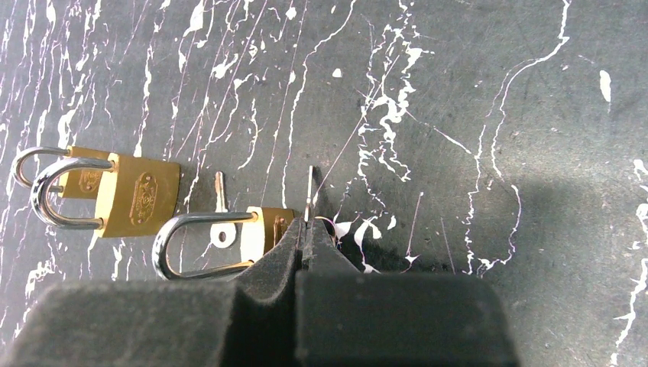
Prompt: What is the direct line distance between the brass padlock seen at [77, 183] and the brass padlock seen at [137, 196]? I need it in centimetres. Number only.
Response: 8.0

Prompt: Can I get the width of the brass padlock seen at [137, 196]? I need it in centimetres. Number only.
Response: 4.6

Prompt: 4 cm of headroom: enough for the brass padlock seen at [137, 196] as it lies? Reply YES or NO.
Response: NO

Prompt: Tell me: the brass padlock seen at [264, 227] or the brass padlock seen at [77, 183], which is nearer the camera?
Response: brass padlock seen at [264, 227]

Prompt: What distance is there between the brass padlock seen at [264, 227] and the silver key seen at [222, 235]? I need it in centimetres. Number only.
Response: 5.7

